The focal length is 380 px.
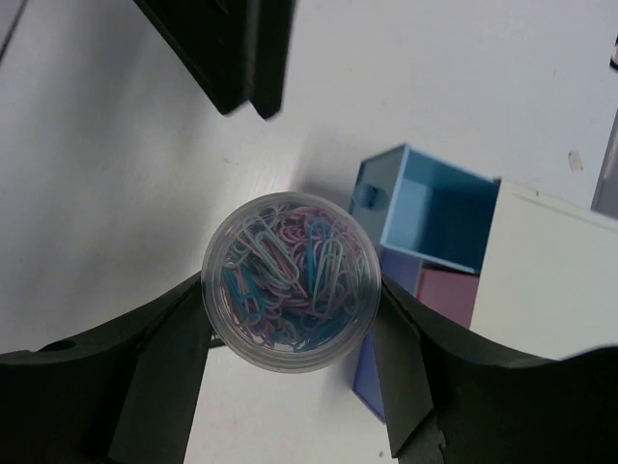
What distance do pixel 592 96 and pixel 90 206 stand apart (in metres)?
0.654

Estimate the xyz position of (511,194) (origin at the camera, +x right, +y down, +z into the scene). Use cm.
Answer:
(15.4, -3.3, 28.7)

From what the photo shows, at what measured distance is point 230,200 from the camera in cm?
38.1

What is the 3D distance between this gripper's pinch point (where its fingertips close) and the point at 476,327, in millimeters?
191

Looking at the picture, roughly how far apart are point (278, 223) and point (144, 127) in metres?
0.292

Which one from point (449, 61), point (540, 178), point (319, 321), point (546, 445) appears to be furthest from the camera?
point (540, 178)

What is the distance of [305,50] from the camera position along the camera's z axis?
40.2 centimetres

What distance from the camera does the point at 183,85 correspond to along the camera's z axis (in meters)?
0.365

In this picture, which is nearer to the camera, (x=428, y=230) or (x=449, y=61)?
(x=428, y=230)

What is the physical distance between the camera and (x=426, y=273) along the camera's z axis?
34.6 centimetres

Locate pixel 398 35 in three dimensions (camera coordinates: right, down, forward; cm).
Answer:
(10.3, -23.5, 43.6)

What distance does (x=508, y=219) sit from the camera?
287mm

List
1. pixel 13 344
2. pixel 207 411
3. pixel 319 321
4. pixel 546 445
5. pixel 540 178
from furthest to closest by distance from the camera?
pixel 540 178, pixel 207 411, pixel 13 344, pixel 319 321, pixel 546 445

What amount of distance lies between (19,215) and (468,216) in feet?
1.296

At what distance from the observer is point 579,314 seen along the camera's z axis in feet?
1.028

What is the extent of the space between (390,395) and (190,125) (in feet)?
1.086

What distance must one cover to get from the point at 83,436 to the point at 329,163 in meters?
0.371

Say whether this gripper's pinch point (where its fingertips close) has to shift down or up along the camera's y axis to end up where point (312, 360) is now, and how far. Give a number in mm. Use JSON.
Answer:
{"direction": "down", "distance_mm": 22}

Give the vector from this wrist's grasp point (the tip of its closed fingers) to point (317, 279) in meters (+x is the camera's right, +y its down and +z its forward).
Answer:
(0.009, -0.003, -0.030)

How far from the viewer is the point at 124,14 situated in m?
0.348

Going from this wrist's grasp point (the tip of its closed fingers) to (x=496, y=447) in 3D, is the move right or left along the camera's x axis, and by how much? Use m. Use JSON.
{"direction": "right", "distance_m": 0.035}

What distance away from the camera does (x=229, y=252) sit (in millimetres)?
121

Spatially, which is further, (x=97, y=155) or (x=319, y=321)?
(x=97, y=155)

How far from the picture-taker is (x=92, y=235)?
343 millimetres

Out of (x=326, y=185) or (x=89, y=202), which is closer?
(x=89, y=202)

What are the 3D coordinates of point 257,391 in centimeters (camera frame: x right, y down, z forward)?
(-5.4, 16.1, 39.3)

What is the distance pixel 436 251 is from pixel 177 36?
275mm
